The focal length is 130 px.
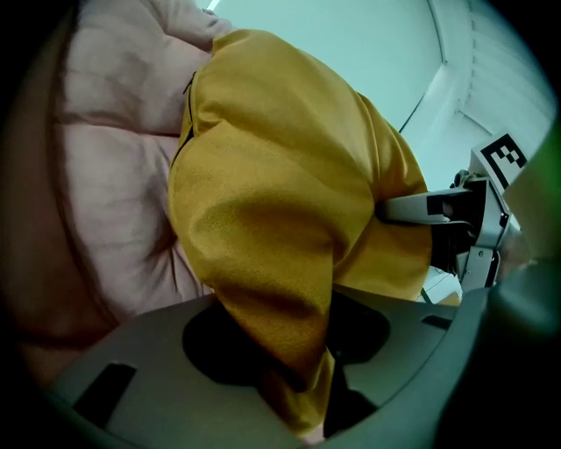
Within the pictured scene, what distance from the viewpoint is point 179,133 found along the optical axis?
0.438ft

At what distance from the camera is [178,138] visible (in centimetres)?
13.5

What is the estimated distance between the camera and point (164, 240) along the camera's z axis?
124 mm

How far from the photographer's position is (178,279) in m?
0.125
